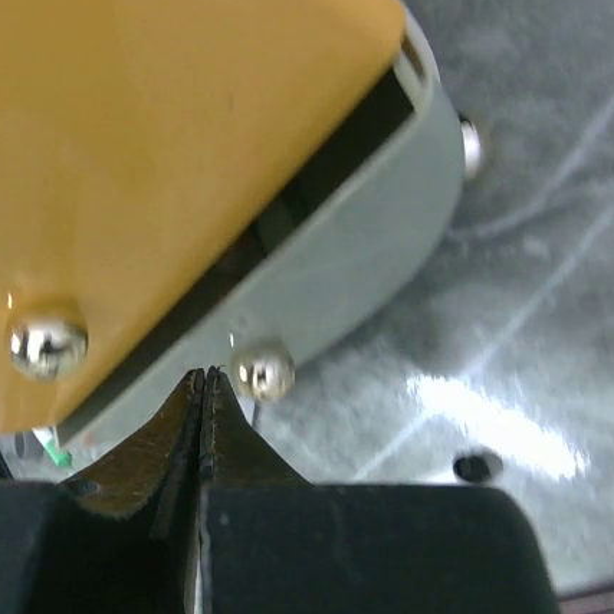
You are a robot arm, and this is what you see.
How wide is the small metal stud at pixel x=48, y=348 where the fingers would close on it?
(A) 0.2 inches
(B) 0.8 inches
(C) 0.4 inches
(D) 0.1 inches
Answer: B
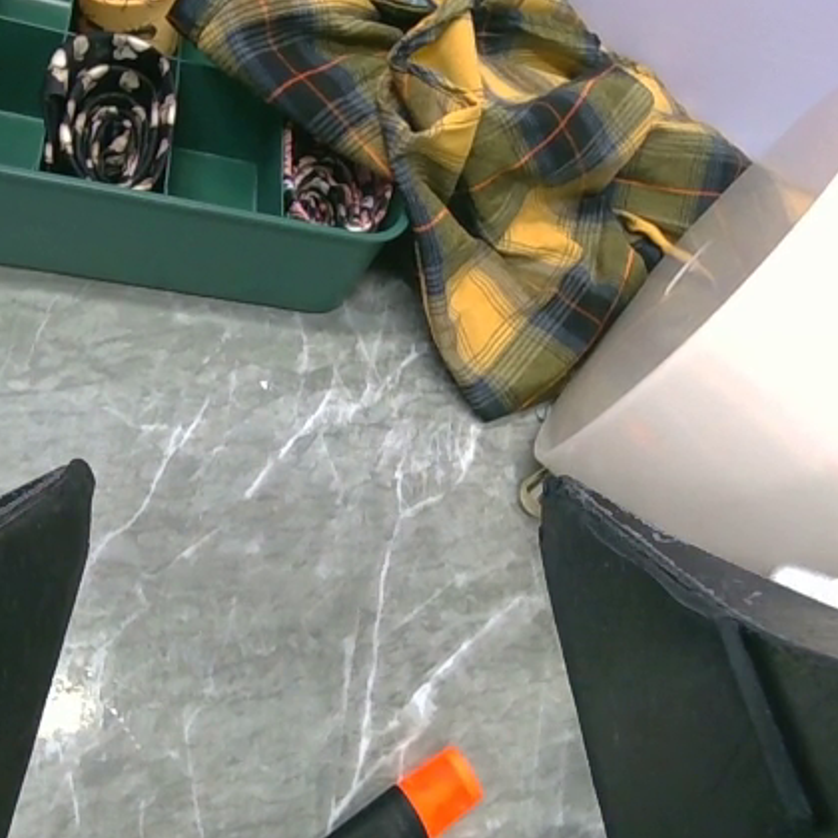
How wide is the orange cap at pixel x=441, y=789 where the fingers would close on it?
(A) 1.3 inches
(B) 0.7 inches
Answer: A
